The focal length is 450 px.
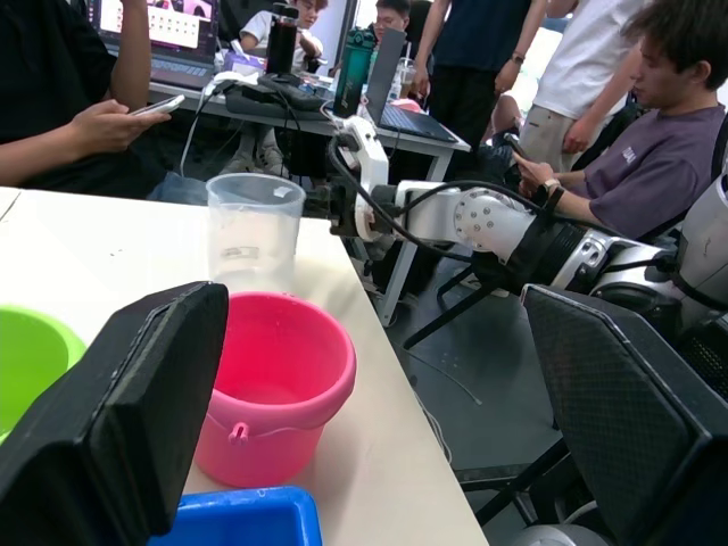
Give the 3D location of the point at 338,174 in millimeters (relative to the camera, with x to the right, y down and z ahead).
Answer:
(-23, -92, 419)

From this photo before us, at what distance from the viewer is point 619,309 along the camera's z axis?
0.248 ft

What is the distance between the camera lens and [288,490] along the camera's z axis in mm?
192

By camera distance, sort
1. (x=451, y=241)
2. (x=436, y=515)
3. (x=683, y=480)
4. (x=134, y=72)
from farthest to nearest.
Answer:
(x=134, y=72)
(x=451, y=241)
(x=436, y=515)
(x=683, y=480)

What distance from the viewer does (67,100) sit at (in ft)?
2.819

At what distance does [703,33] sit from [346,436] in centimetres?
104.3

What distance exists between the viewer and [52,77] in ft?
2.777

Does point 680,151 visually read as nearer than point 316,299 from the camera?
No

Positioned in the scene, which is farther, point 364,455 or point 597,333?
point 364,455

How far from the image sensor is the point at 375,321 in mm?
469

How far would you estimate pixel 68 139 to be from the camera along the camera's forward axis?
81.0 centimetres

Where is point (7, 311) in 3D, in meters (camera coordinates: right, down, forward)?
(-0.187, 0.020, 0.231)

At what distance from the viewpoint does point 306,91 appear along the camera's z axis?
101.2cm

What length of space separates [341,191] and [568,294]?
34.4cm

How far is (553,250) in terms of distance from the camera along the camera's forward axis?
0.360m

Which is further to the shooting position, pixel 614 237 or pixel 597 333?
pixel 614 237

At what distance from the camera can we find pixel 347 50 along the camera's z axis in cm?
95.1

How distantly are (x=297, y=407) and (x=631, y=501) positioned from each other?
0.197m

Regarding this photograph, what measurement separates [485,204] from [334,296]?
0.643 feet

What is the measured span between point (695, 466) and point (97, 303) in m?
0.461

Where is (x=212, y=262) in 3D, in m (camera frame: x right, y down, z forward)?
(-0.143, -0.010, 0.422)

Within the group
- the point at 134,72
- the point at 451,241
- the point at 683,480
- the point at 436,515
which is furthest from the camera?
the point at 134,72

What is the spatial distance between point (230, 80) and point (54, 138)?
1.176ft
